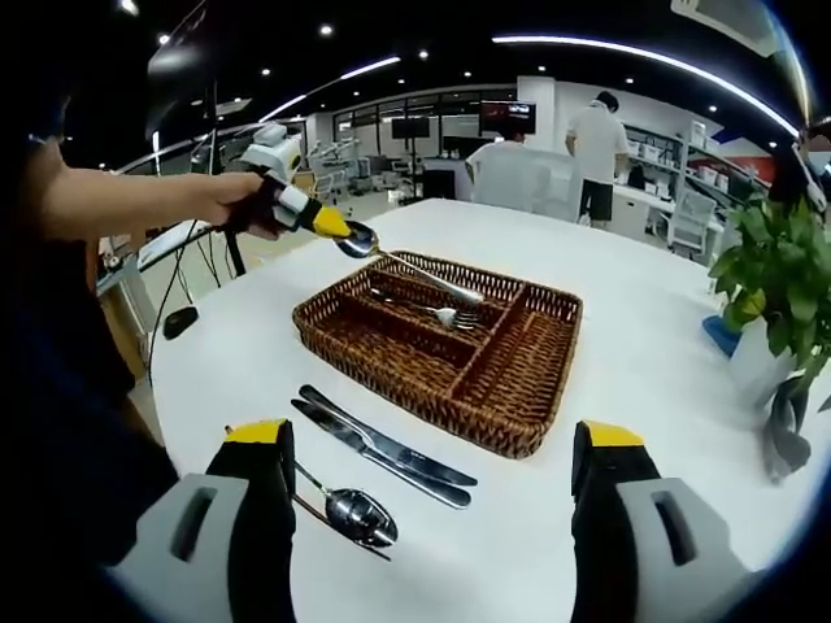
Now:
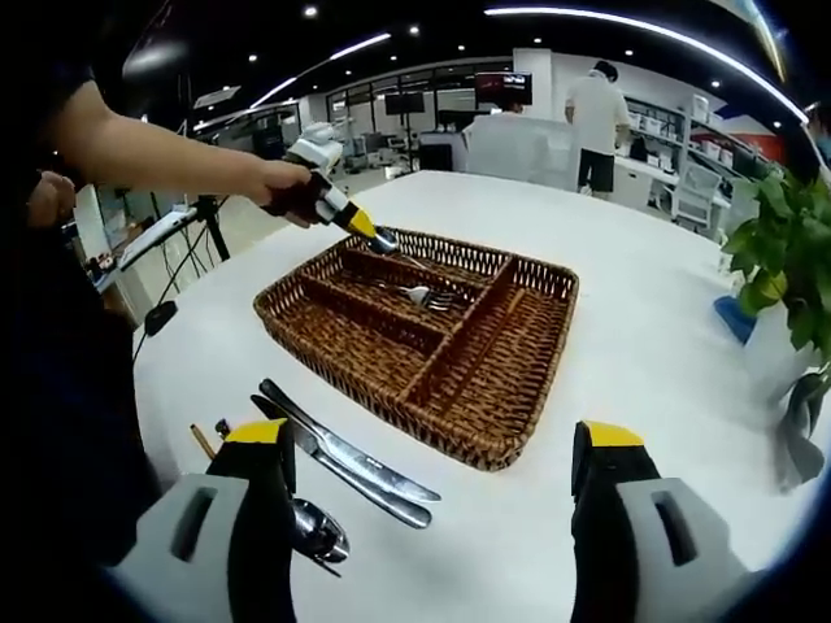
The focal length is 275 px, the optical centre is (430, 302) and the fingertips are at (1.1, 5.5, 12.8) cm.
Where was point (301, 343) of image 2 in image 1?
[349, 352]
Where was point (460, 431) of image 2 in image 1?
[498, 420]
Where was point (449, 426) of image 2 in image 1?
[489, 416]
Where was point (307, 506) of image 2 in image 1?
[355, 496]
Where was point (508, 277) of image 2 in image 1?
[522, 301]
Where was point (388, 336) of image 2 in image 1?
[422, 350]
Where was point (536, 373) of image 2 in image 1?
[549, 380]
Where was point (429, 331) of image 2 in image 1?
[461, 344]
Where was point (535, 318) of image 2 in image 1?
[545, 337]
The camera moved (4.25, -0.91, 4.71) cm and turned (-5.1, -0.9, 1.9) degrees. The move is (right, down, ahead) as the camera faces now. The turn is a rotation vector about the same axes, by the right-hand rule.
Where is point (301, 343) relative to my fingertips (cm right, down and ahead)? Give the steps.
Same point in image 1: (349, 352)
Lens distortion: too large to triangulate
Depth ≈ 24.8 cm
Right of the camera ≈ -12.7 cm
Down from the camera ≈ 4.0 cm
From the fingertips = (right, down, depth) - fingertips = (-12.7, 4.0, 24.8) - (1.1, 5.5, 12.8) = (-13.8, -1.5, 12.0) cm
If I closed now, would that point be between the fingertips? no
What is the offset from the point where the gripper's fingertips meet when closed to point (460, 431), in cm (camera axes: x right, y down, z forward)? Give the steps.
Same point in image 1: (498, 420)
Lens distortion: too large to triangulate
Depth ≈ 17.0 cm
Right of the camera ≈ 2.0 cm
Down from the camera ≈ 8.7 cm
From the fingertips = (right, down, depth) - fingertips = (2.0, 8.7, 17.0) - (1.1, 5.5, 12.8) = (0.9, 3.2, 4.2) cm
If I closed now, would that point be between the fingertips? no
